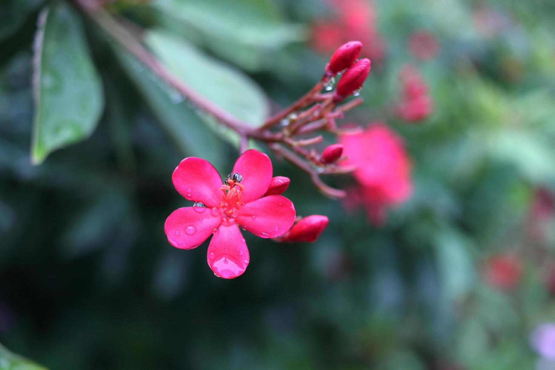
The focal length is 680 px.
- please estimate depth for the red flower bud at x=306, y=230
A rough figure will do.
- 5 inches
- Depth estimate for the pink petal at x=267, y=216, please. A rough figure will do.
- 5 inches
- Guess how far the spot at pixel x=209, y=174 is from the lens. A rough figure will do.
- 5 inches
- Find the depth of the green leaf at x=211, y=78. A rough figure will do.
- 7 inches
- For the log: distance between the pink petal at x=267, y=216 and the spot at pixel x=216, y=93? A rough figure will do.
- 2 inches
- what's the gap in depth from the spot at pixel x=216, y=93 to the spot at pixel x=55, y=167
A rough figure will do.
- 3 inches
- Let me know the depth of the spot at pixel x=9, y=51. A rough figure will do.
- 7 inches
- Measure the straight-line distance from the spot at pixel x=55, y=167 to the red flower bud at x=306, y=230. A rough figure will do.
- 6 inches
